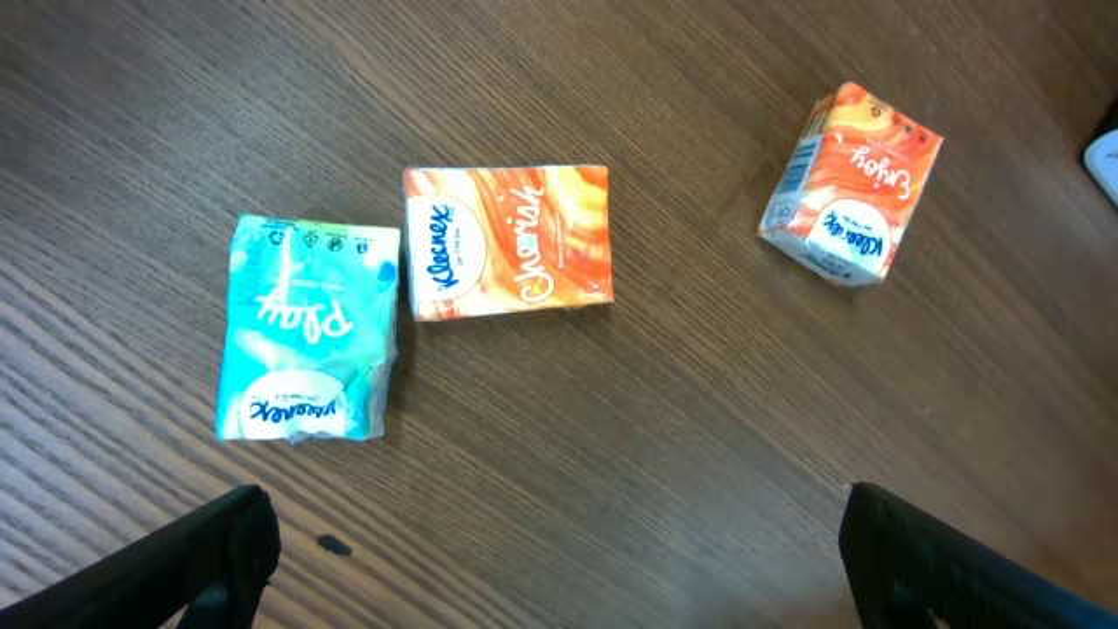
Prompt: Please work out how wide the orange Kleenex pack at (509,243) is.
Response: 2.0 inches

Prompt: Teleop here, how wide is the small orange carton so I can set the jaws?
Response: 2.2 inches

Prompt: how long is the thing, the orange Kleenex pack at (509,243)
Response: 2.7 inches

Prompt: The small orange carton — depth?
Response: 9.2 inches

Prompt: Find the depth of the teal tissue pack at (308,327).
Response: 6.8 inches

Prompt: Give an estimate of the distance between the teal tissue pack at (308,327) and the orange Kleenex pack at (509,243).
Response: 2.8 inches

